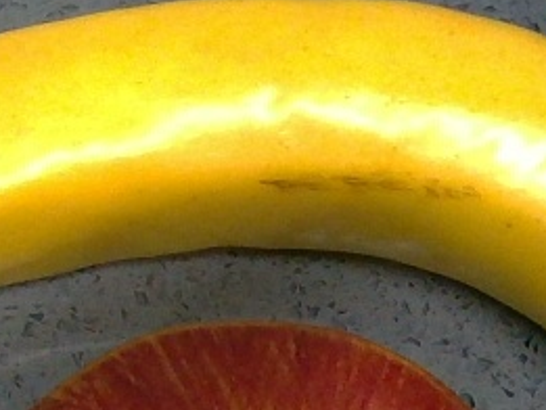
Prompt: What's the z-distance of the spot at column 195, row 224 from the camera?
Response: 136 millimetres

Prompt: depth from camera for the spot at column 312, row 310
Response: 151 millimetres

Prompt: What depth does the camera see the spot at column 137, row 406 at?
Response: 72 millimetres

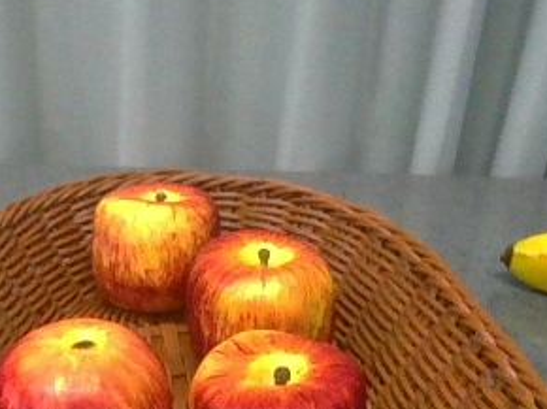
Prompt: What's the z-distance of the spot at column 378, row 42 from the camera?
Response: 699 millimetres

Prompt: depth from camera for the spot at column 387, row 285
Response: 382 millimetres

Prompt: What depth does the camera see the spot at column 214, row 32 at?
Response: 681 millimetres

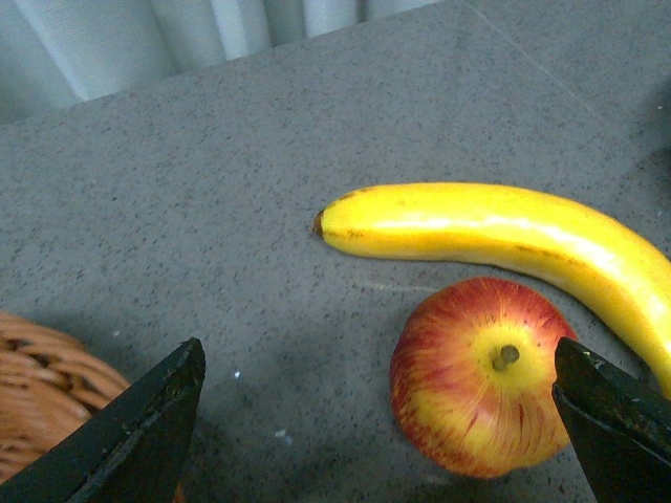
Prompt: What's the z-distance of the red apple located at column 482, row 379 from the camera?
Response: 133 millimetres

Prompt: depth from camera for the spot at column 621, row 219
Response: 241 millimetres

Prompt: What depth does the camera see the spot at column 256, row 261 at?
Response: 236 millimetres

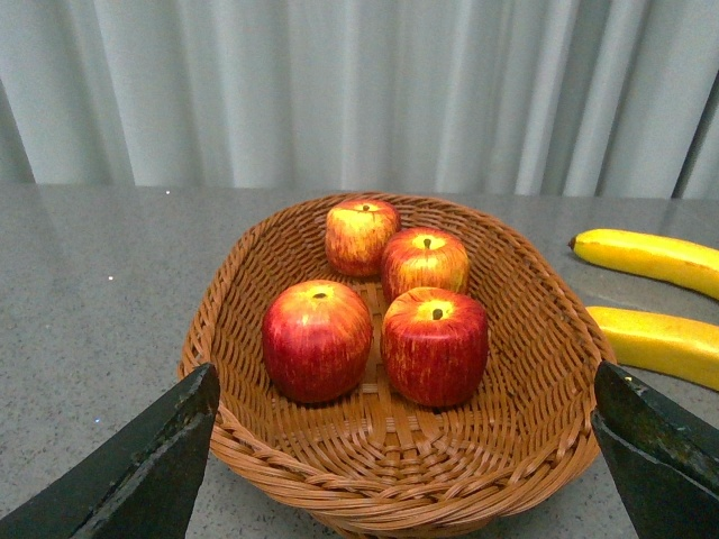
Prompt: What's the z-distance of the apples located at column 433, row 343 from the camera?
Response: 246 millimetres

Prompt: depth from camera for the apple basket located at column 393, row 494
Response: 167 millimetres

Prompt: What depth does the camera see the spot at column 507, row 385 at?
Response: 294 millimetres

